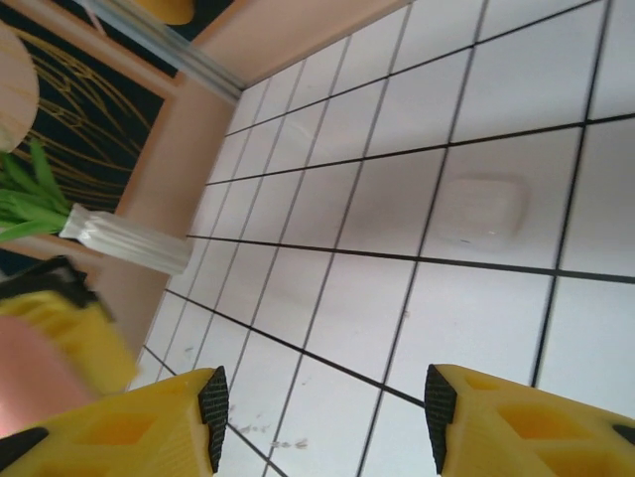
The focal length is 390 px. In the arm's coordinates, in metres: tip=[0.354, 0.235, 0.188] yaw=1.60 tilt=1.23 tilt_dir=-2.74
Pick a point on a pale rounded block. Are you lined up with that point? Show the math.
Pale rounded block: at (476, 211)
Going straight down, the gripper lands at: (577, 450)
Offset right in the image ≈ -0.005 m
Offset up in the image ≈ 0.142 m
Image right, in the arm's axes = (cos(yaw), sin(yaw)) = (cos(1.60), sin(1.60)) = (-0.029, 1.000)
Image up, in the arm's axes = (-sin(yaw), cos(yaw)) = (-1.000, -0.029)
Move = offset right * image right + offset up * image up = -0.005 * (-0.029, 1.000) + 0.142 * (-1.000, -0.029) = (-0.142, -0.009) m
Target = tip + move = (0.354, 0.235) + (-0.142, -0.009) = (0.212, 0.226) m
Length of the move = sqrt((-0.142)^2 + (-0.009)^2) = 0.142 m
Lined up (within 0.02 m)? 0.142 >= 0.02, so no
